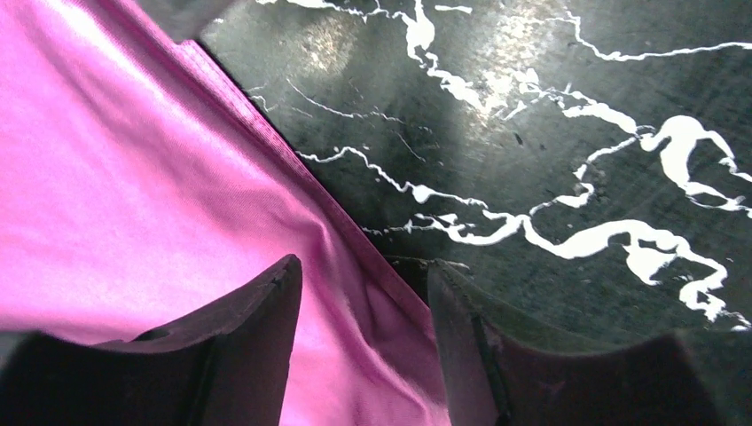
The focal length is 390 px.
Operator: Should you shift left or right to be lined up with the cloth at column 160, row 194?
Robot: left
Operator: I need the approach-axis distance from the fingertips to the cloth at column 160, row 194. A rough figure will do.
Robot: 0.02m
